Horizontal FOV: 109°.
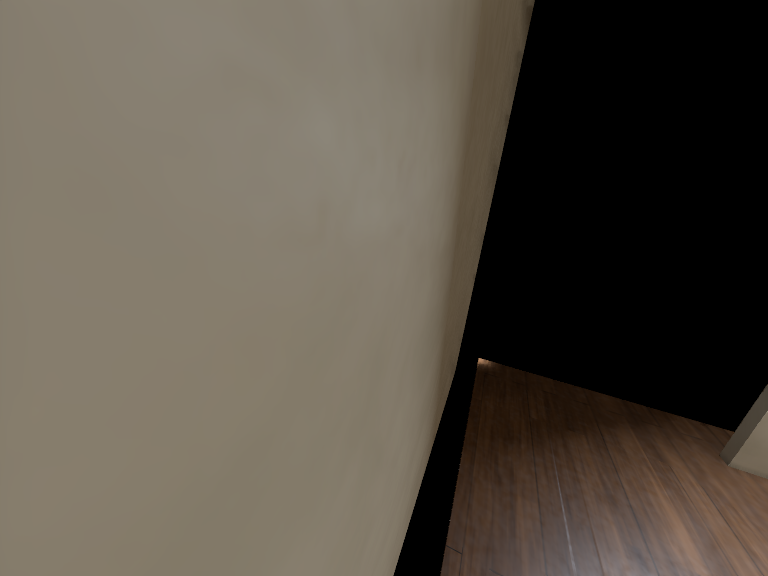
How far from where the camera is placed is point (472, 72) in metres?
0.517

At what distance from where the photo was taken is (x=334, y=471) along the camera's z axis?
30.3 centimetres

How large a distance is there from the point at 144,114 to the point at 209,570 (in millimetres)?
229

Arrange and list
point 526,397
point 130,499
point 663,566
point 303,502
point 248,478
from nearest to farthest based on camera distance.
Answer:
point 130,499
point 248,478
point 303,502
point 663,566
point 526,397

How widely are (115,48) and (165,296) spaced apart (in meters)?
0.076

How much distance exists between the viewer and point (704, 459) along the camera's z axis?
2.033m

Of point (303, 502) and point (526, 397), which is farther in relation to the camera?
point (526, 397)

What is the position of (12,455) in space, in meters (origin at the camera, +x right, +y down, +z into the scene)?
(-0.103, 0.047, 0.076)

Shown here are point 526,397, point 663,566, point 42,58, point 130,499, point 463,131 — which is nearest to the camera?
point 42,58

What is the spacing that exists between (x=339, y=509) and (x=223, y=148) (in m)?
0.411

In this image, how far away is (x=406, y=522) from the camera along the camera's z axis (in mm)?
1300

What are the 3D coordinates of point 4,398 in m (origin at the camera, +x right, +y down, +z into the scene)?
(-0.101, 0.029, 0.072)

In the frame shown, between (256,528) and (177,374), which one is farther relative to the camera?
(256,528)

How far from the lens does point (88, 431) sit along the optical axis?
0.091 m

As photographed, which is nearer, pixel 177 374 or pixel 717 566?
pixel 177 374

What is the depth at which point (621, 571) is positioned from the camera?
1.351 metres

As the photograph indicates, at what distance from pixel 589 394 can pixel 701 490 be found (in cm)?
89.2

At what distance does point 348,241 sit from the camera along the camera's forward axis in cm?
22.2

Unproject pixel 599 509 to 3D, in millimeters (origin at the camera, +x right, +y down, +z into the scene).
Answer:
(1278, 1314, 1622)

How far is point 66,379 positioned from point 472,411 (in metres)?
2.548

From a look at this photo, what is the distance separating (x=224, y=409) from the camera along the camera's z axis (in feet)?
0.464

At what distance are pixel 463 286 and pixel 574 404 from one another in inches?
78.20

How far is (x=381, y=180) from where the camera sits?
25.5 cm
